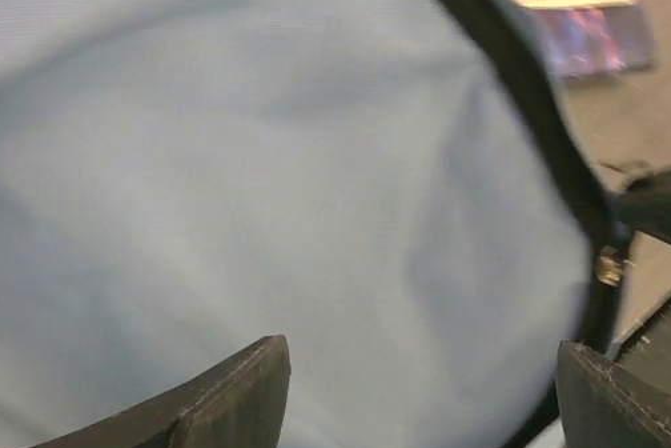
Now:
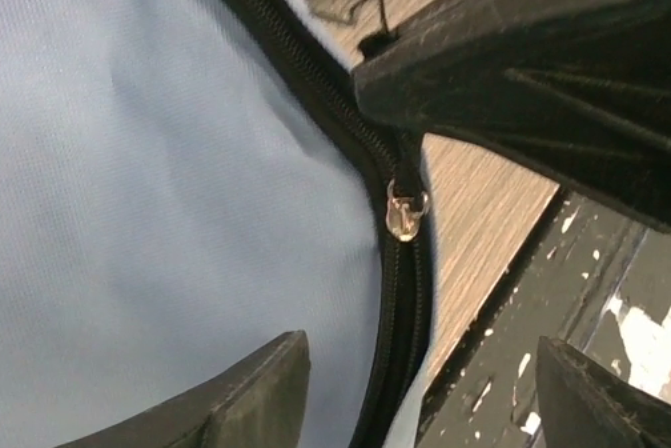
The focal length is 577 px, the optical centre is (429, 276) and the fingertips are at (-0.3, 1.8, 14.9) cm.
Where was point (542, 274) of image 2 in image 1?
[669, 331]
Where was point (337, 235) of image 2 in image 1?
[562, 272]
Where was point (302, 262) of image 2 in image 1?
[535, 283]
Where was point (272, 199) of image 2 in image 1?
[526, 241]
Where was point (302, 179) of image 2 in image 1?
[549, 233]
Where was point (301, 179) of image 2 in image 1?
[548, 233]
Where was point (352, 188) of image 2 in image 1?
[580, 246]
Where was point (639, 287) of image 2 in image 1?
out of view
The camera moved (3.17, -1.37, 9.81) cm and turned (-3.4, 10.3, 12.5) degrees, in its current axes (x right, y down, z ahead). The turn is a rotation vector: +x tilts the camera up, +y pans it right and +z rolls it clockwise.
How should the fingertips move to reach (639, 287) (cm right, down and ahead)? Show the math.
In image 1: out of view, so can't triangulate
Depth ~ 37.6 cm
Right of the camera = (x - centre x) * depth / focal length = (639 - 429) * 37.6 / 577 = 13.7 cm
Down from the camera = (y - centre y) * depth / focal length = (287 - 276) * 37.6 / 577 = 0.7 cm
Offset = (right, down, depth) - fingertips = (13.7, 0.7, 37.6) - (-0.3, 1.8, 14.9) = (14.0, -1.1, 22.7) cm
Between the fingers? no
